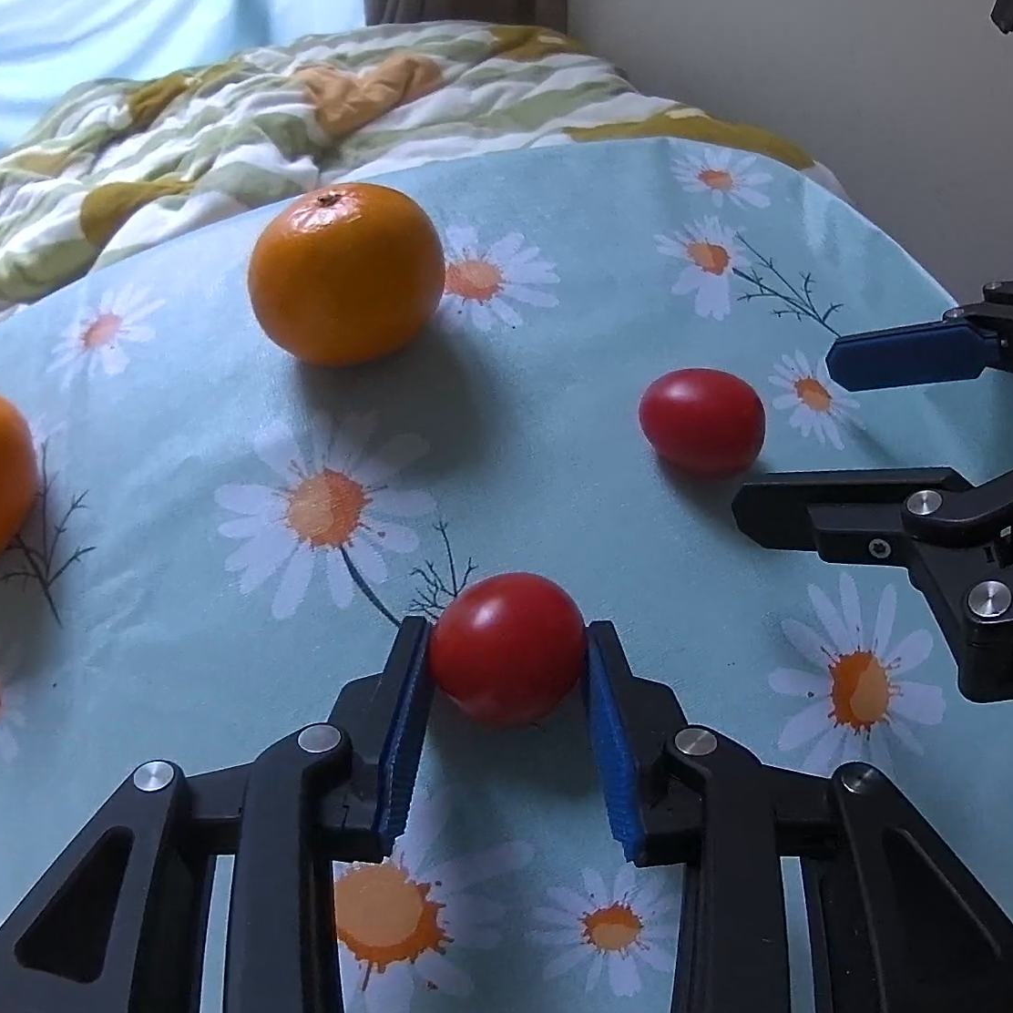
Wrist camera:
The span of the small red tomato located at (505, 651) from edge to edge is 3.1 centimeters.
The estimated depth of the pale-blue daisy-print cloth from the camera is 13.6 centimeters.
Relative to the camera, the small red tomato located at (505, 651) sits at a depth of 10.3 centimeters.
